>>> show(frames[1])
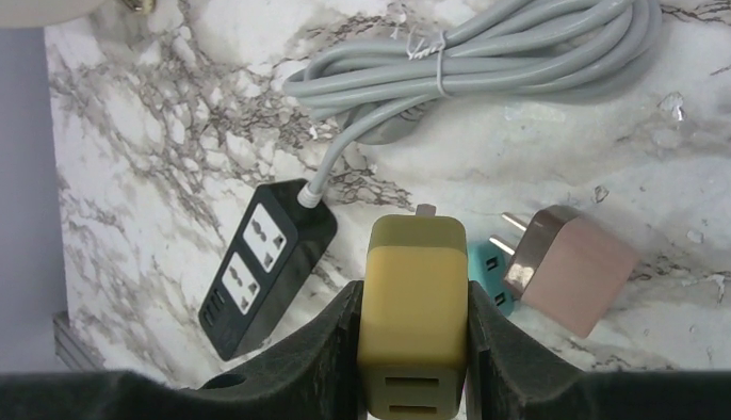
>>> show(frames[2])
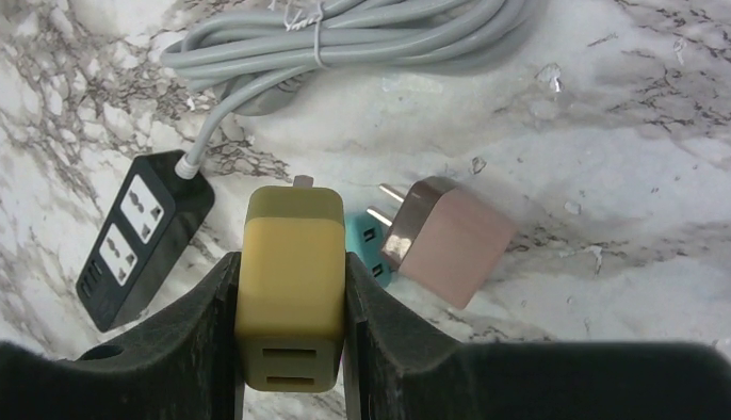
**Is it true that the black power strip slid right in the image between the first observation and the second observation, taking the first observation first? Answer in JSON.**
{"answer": "no"}

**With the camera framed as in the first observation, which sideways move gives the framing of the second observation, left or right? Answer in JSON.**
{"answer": "right"}

